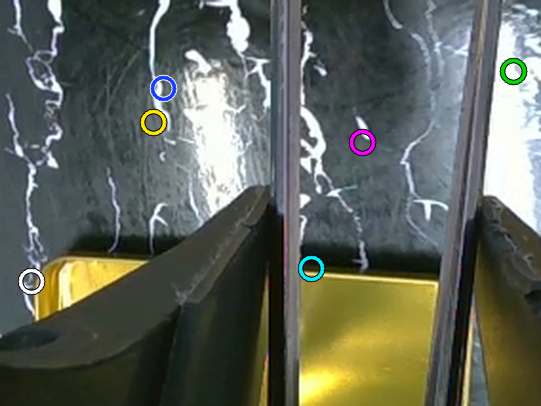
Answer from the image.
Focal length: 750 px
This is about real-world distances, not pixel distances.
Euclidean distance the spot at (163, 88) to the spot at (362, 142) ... 0.081 meters
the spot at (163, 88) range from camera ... 0.298 meters
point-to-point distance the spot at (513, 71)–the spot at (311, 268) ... 0.113 meters
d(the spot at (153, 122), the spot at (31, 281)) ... 0.086 meters
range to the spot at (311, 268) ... 0.309 meters
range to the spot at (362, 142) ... 0.291 meters
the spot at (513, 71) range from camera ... 0.274 meters
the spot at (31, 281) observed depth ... 0.330 meters
